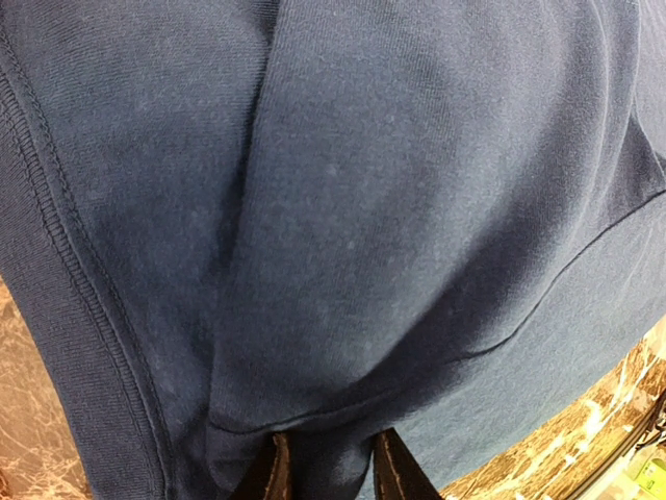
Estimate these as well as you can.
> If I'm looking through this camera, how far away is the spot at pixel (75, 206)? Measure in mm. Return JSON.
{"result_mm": 63}
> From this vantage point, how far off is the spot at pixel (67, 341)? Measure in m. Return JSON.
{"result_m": 0.068}
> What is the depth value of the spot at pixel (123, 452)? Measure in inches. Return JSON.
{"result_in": 3.1}
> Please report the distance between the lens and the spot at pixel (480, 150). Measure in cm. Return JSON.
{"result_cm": 8.9}
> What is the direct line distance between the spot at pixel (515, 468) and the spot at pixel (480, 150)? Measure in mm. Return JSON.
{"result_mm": 180}
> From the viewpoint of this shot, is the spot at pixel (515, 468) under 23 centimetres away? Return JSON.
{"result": true}
